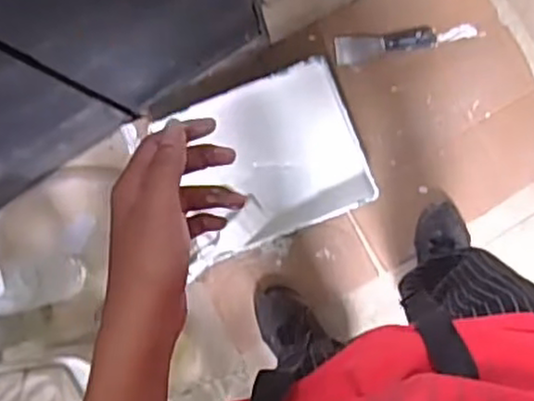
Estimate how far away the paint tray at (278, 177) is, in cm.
130.1
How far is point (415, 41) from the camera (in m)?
1.338
